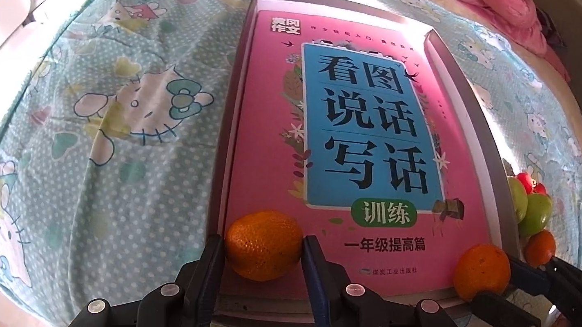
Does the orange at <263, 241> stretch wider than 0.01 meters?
yes
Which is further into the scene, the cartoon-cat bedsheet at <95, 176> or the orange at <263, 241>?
the cartoon-cat bedsheet
